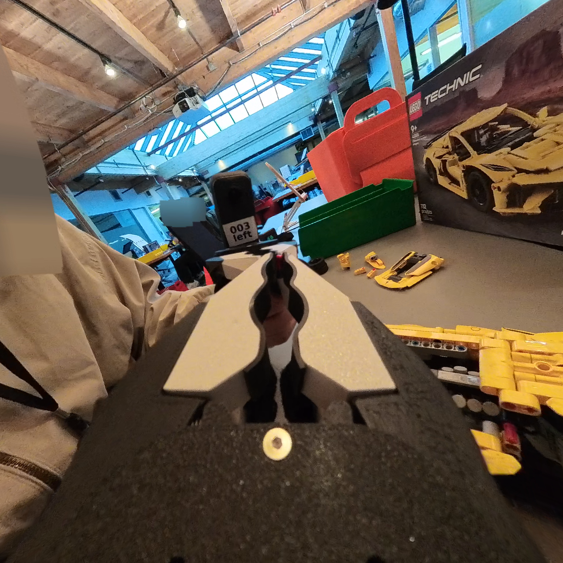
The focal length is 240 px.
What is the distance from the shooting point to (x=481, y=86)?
12.72 inches

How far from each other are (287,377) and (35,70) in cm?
491.4

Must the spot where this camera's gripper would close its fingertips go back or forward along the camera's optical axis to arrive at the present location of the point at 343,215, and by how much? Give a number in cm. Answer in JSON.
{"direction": "forward", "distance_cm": 40.5}

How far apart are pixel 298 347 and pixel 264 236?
3.179 ft

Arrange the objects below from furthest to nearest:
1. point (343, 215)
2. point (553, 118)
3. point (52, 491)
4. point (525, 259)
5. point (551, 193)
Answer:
point (343, 215) → point (525, 259) → point (551, 193) → point (553, 118) → point (52, 491)

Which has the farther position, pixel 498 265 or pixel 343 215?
pixel 343 215

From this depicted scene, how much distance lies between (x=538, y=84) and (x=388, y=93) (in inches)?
20.19

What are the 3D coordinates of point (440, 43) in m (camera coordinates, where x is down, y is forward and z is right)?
(-4.781, 4.746, 3.202)

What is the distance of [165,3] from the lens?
3069 mm

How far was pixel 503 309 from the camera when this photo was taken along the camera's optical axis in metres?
0.260

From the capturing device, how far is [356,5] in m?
3.958

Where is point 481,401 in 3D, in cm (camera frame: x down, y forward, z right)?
(8.0, 15.7, 13.3)

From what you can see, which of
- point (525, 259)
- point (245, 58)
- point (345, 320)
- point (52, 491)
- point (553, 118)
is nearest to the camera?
point (345, 320)

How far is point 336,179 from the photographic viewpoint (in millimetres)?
803

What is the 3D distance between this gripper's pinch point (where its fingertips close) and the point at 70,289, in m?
0.346

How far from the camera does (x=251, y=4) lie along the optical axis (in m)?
3.708

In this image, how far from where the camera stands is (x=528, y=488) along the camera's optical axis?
0.438ft

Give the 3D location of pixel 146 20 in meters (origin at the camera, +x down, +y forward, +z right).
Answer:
(-3.504, 3.177, -1.812)

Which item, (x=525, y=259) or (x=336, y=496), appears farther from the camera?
(x=525, y=259)

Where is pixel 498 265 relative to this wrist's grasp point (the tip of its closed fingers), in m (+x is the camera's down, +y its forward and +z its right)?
(-0.007, 0.175, 0.301)

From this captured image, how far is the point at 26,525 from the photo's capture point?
219 millimetres

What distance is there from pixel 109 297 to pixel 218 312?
0.364 meters

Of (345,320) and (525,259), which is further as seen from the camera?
(525,259)

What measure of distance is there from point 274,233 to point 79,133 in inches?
229.69

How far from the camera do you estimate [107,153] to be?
4.707m

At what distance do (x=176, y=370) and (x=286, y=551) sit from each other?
48mm

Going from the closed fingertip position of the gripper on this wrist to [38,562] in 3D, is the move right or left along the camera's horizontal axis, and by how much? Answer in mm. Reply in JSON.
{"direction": "left", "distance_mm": 39}
